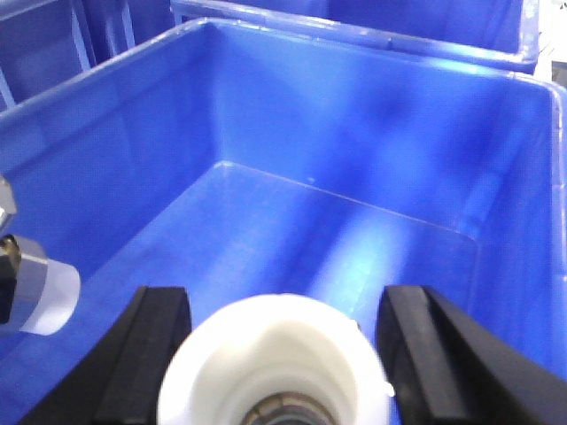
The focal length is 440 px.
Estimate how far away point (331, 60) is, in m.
0.400
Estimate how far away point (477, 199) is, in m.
0.404
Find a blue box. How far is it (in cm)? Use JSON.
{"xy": [229, 170], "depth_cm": 48.0}
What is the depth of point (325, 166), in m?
0.448
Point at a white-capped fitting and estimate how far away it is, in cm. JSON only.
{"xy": [286, 347], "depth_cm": 10.7}
